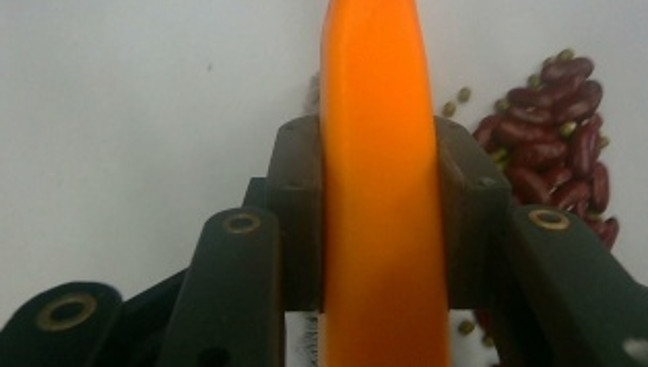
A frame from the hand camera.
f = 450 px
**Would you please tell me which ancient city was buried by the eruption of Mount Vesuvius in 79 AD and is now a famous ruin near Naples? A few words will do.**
The city of Pompeii

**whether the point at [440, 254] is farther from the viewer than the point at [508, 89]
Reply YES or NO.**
NO.

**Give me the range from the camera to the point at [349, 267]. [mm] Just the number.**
81

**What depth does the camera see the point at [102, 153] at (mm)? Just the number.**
170

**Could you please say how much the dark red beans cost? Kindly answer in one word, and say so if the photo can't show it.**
Unknown

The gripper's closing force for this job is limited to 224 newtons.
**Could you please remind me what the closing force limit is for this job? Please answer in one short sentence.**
The closing force limit is 224 newtons.

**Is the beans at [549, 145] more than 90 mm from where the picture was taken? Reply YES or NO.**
YES.

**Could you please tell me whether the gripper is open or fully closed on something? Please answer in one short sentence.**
The gripper is closed around an orange object.

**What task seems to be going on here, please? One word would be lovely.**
Sweeping

